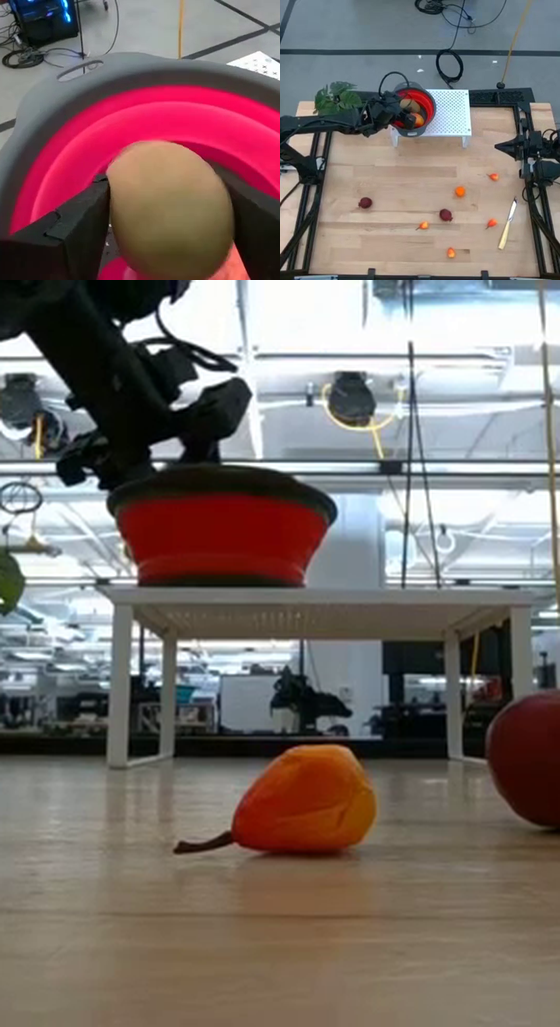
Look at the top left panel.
Input: How far are the gripper fingertips from the olive-brown fruit near (170,205)? A rough figure will do.
Output: ~2 centimeters
